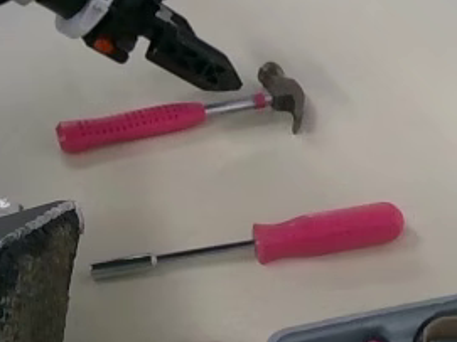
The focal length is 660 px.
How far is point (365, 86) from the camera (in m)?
0.517
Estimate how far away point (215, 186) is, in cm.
40.6
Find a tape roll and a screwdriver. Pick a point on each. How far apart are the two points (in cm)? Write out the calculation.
Tape roll: pixel (446, 325), depth ≈ 30.6 cm
Screwdriver: pixel (370, 224), depth ≈ 35.5 cm
Difference across the image ≈ 5.1 cm
Depth difference = 35.5 - 30.6 = 4.9 cm
Total distance = sqrt(difference across the image^2 + depth difference^2) = sqrt(5.1^2 + 4.9^2) = 7.1 cm
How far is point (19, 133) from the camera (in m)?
0.441
